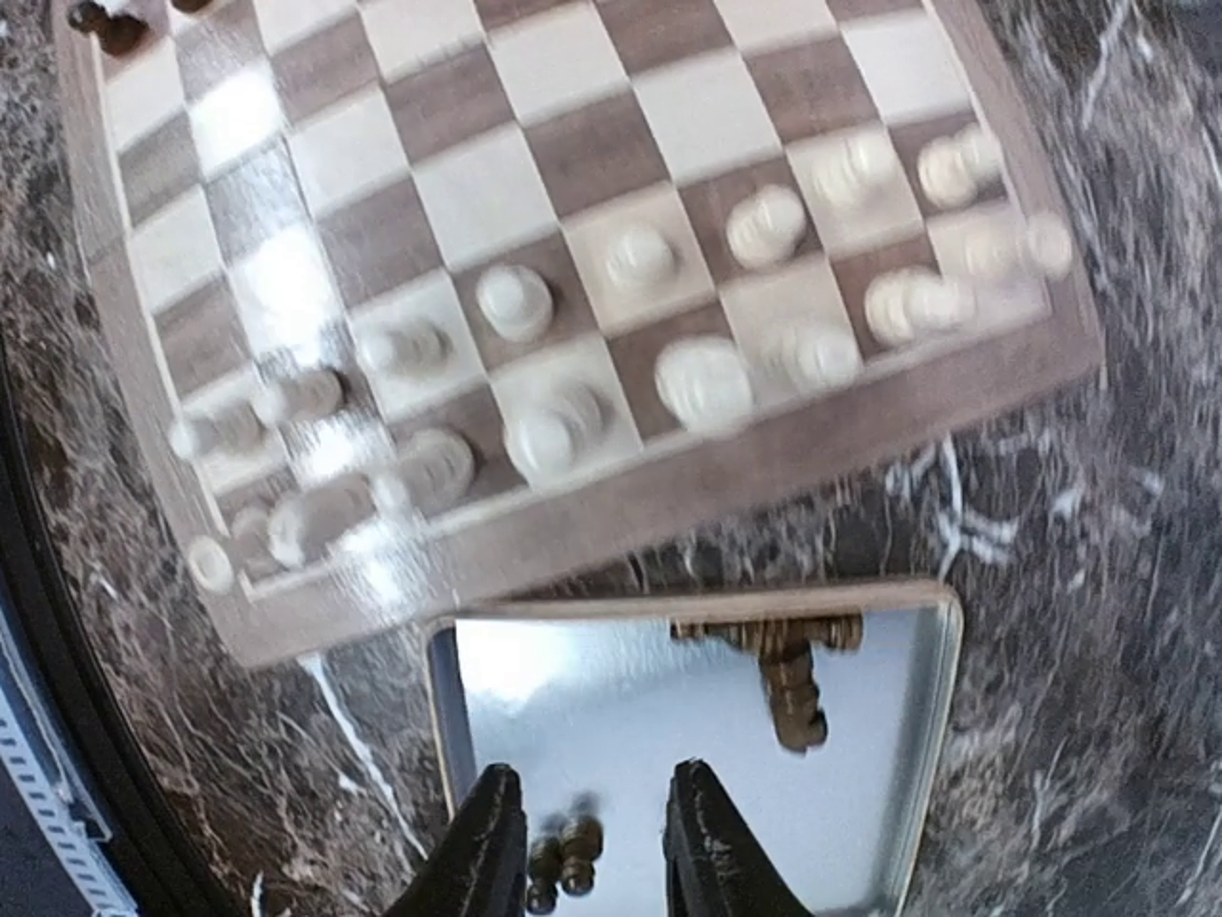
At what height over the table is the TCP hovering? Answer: roughly 10.3 cm
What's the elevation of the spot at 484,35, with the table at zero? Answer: roughly 2.6 cm
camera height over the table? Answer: roughly 18.8 cm
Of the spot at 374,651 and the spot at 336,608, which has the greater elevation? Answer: the spot at 336,608
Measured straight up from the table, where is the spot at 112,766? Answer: roughly 0.0 cm
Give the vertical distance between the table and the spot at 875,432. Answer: roughly 2.5 cm
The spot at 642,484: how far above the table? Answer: roughly 2.5 cm
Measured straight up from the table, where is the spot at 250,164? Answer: roughly 2.6 cm
